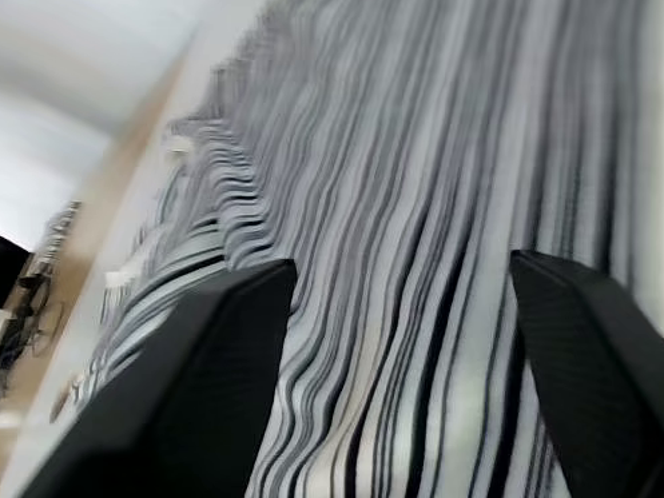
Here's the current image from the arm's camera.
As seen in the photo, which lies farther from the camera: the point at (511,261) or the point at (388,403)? point at (388,403)
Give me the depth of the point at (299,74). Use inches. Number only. 12.2
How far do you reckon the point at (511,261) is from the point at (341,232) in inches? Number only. 4.4
